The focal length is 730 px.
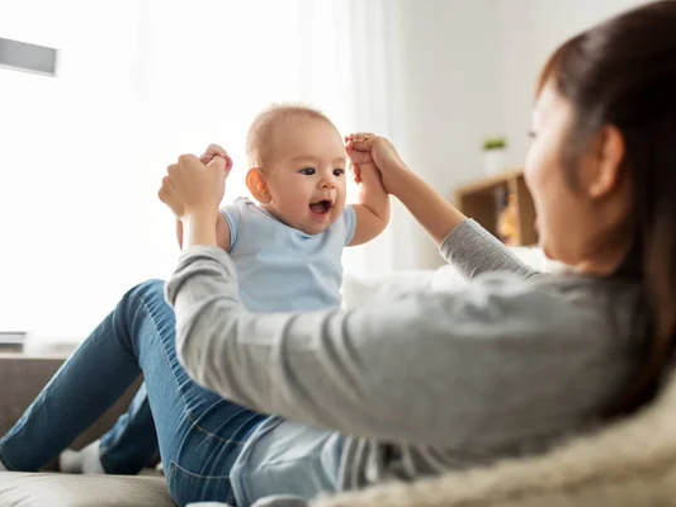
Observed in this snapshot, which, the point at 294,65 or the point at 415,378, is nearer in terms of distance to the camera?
the point at 415,378

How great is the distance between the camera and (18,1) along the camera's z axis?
9.18 ft

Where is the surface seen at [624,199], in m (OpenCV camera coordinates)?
(0.25, -0.05, 0.65)

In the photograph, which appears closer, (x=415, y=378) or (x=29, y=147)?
(x=415, y=378)

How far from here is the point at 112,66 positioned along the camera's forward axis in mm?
2777

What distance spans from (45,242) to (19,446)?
1.44 m

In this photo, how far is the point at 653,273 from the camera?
0.61 meters

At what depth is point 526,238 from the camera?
315 cm

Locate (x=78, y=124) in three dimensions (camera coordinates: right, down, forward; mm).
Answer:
(-958, -475, 2706)

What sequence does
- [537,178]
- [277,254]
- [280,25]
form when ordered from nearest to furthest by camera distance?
[537,178] < [277,254] < [280,25]

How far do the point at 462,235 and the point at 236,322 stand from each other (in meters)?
0.61

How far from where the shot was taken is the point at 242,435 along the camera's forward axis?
0.95 m

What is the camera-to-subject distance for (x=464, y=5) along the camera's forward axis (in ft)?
12.7

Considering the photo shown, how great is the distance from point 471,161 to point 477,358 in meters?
3.27

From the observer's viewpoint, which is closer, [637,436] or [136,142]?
[637,436]

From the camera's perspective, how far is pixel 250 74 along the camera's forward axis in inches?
121

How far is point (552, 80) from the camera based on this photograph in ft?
2.40

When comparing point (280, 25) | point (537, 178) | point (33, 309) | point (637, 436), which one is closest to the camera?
point (637, 436)

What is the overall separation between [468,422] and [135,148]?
2.40m

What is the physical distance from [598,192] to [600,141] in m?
0.05

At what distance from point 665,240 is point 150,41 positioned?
8.53 ft

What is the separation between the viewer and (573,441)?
0.58m

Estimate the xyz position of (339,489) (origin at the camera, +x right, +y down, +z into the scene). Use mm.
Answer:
(1, 239, 741)
